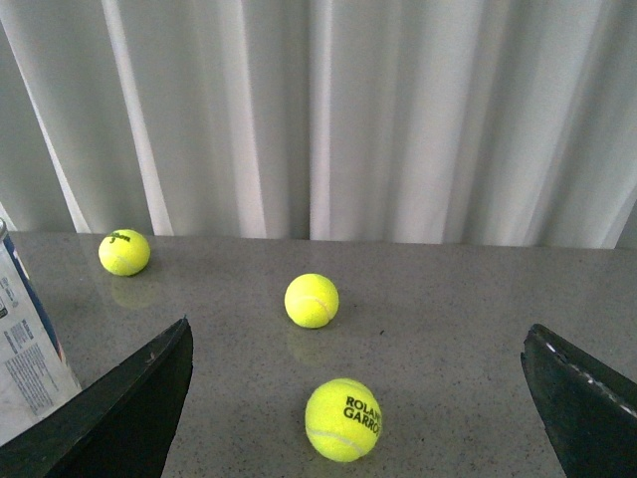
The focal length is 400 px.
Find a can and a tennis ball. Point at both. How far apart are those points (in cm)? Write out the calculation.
Can: pixel (38, 380), depth ≈ 30.8 cm
Tennis ball: pixel (343, 418), depth ≈ 32.6 cm
Offset across the image ≈ 24.4 cm
Depth offset = 32.6 - 30.8 = 1.8 cm
Distance = √(offset across the image² + depth offset²) = √(24.4² + 1.8²) = 24.5 cm
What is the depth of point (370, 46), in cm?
54.3
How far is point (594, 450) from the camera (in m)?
0.077
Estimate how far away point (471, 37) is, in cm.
52.2
